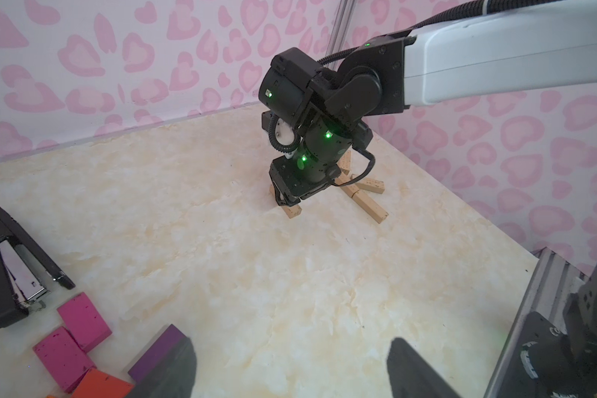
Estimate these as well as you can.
What distance along the pointing axis separates the jaws from the black stapler at pixel <12, 264> in centimeters? Answer in a sentence.
Answer:
The axial distance from the jaws to the black stapler at pixel <12, 264> is 17.9 cm.
The purple block at pixel <157, 344> — how far ahead of the fingertips along the approach axis in centimeters? Answer in a sentence.
Answer:
To be level with the purple block at pixel <157, 344>, the gripper must still advance 13.3 cm.
How far is the purple block at pixel <157, 344> displaced sideways from the gripper fingers in centimeters? Answer in a sentence.
Answer:
Lining my fingers up with the purple block at pixel <157, 344> takes a sideways move of 15.6 cm left.
The black stapler at pixel <12, 264>, left of the hand or right of it? Answer in a sentence.
Answer:
In this image, the black stapler at pixel <12, 264> sits on the gripper's left.
